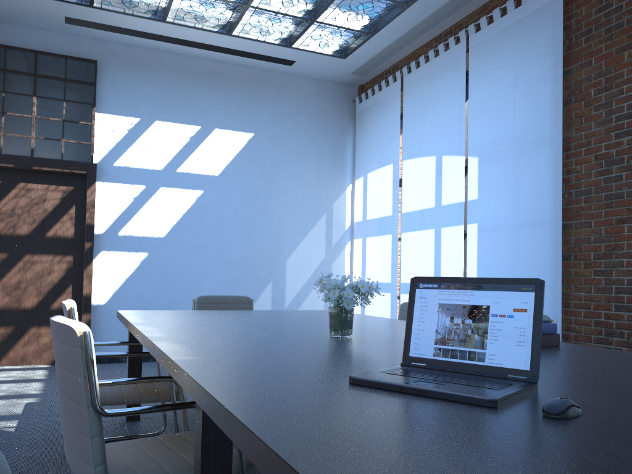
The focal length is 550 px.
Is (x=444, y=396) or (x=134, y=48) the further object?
(x=134, y=48)

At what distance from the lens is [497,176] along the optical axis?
208 inches

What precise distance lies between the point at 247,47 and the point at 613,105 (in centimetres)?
441

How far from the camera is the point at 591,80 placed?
444 cm

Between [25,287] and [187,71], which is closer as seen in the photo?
[25,287]

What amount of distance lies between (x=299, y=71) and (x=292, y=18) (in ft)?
5.00

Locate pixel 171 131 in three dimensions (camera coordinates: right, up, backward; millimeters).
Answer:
(-1878, 1657, -7098)

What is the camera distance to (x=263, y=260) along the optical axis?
7.55 meters

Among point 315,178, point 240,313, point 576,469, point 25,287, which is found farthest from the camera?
point 315,178

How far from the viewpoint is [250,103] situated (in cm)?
754

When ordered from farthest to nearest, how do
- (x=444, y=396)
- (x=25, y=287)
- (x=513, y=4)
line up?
(x=25, y=287), (x=513, y=4), (x=444, y=396)

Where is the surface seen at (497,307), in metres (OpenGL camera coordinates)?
(0.49, -0.13, -1.47)

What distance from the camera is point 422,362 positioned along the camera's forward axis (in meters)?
1.57

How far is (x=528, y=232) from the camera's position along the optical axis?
490cm

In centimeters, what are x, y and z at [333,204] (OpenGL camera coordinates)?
(26, 79, -800)

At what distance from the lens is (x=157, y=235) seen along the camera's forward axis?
6992mm

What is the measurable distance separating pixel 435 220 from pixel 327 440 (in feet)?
18.0

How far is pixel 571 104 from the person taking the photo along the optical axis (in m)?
4.61

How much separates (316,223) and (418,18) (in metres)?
3.04

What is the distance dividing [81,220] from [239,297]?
9.72ft

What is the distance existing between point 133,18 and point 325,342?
538 cm

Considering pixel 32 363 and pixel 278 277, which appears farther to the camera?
pixel 278 277

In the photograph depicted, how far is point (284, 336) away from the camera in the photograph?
8.29ft
